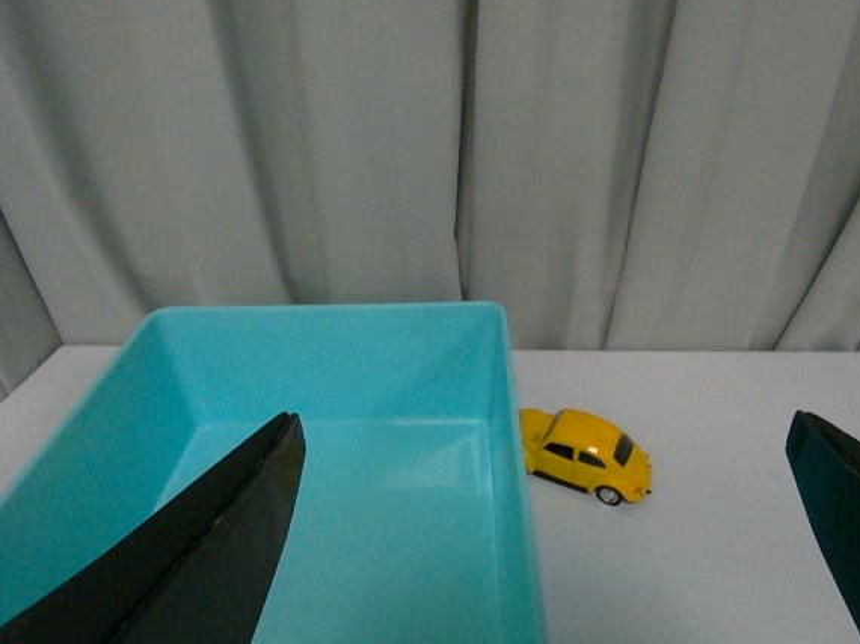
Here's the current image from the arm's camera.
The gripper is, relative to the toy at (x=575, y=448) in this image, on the left.
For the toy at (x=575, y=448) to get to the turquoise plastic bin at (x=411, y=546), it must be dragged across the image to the left.
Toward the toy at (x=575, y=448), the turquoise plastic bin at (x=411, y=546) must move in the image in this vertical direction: up.
